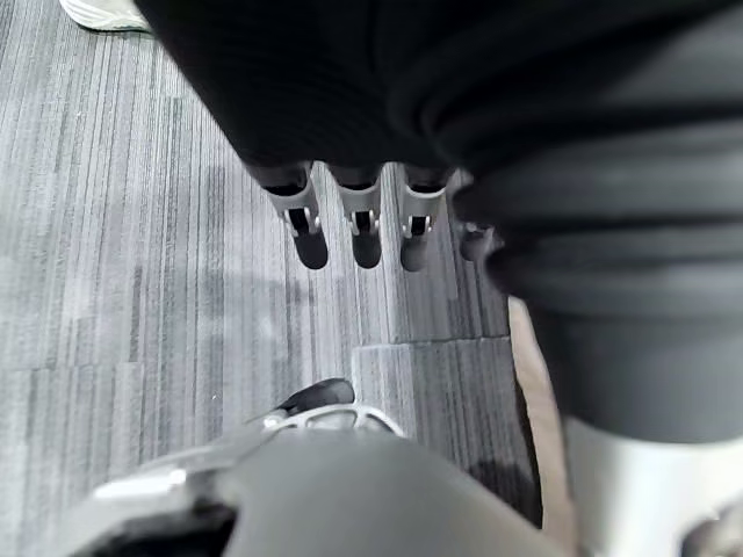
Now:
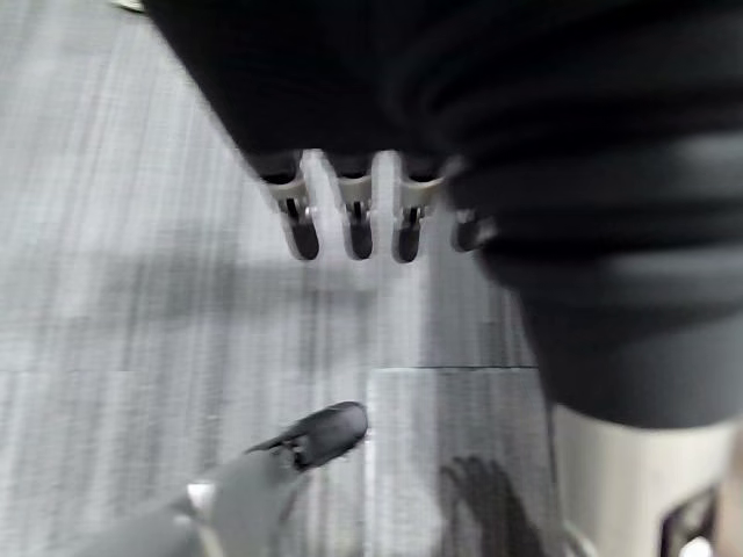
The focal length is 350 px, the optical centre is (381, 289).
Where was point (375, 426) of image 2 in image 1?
[359, 396]
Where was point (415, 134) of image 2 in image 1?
on the gripper
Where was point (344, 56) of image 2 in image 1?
on the gripper
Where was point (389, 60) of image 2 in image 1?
on the gripper
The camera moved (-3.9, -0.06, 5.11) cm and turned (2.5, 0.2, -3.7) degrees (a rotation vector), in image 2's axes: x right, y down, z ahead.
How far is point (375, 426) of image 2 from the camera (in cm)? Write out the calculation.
Match in image 1: (359, 396)
Lens distortion: small
Corrected for the turn = (359, 396) rotated by (-2.5, -0.2, 3.7) degrees = (350, 411)
Parallax in x = 350 - 375 = -25 px
Pixels from centre = 350 - 381 = -31 px
Depth = (focal length × move right - pixels from centre × move ahead) / parallax = (350 × (-3.9) - (-31) × 5.11) / (-25) = (-1365 - (-158.41)) / (-25) = -1206.59 / (-25) = 48.3 cm
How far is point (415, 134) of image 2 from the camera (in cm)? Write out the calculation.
Match in image 1: it moves with the camera, so can't triangulate
Depth by eye ≈ 7.7 cm
